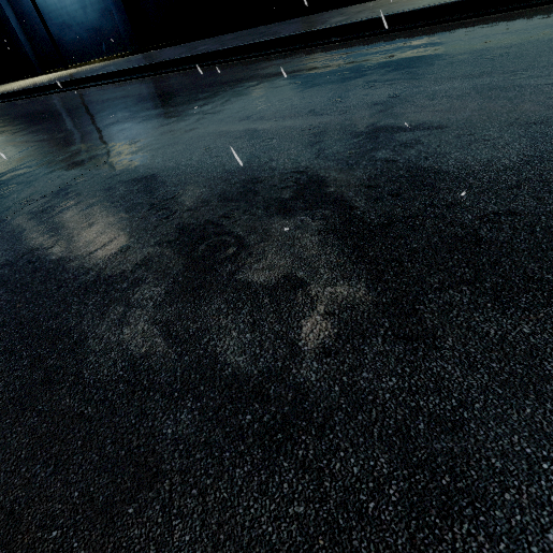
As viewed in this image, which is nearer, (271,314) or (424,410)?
(424,410)

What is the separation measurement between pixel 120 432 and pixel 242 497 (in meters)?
0.54

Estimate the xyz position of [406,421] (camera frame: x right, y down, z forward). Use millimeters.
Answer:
(411, 460, 1091)

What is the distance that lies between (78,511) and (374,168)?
2.53 meters

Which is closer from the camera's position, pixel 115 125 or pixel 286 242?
pixel 286 242

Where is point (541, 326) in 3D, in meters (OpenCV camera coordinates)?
(0.96, 0.18, 1.27)

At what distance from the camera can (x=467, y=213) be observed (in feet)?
6.23

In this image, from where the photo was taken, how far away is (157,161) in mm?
3717

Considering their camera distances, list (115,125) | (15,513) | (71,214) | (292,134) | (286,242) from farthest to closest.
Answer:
(115,125) > (292,134) > (71,214) > (286,242) > (15,513)

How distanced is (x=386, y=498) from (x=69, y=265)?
7.52ft

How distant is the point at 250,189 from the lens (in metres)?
2.68

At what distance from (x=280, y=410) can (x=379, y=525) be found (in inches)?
17.2

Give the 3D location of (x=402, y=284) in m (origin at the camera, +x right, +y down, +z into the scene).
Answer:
(0.57, 0.03, 1.57)

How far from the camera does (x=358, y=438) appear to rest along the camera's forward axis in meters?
1.08

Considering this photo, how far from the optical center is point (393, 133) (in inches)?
118

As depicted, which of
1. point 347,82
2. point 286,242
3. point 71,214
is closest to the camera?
point 286,242

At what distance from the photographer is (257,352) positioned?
1.42 m

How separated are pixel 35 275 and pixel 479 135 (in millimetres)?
3325

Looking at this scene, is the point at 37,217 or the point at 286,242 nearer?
the point at 286,242

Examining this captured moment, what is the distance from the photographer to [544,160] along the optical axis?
2.17 m

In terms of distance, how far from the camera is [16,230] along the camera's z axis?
2.98 m

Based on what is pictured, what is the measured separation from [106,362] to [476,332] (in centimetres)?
155

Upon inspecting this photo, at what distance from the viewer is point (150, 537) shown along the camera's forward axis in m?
0.96
